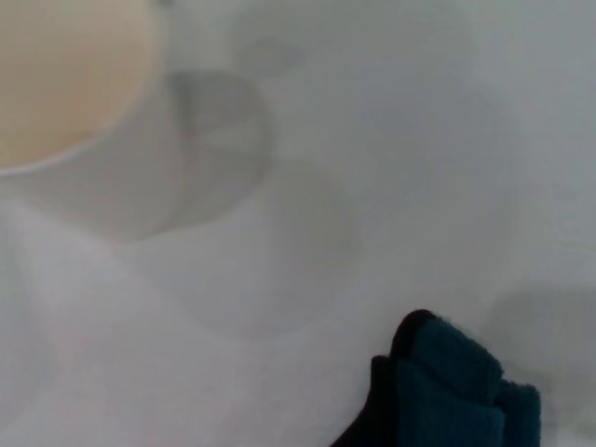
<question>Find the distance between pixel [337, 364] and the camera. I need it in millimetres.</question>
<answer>220 millimetres</answer>
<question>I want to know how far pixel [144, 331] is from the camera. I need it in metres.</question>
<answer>0.23 metres</answer>
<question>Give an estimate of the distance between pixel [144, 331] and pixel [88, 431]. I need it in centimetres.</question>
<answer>4 centimetres</answer>
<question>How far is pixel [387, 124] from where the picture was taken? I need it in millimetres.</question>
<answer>255 millimetres</answer>
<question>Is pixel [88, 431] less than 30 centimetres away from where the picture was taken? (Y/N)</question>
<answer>Y</answer>
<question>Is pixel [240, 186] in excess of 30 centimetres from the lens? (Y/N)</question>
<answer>N</answer>
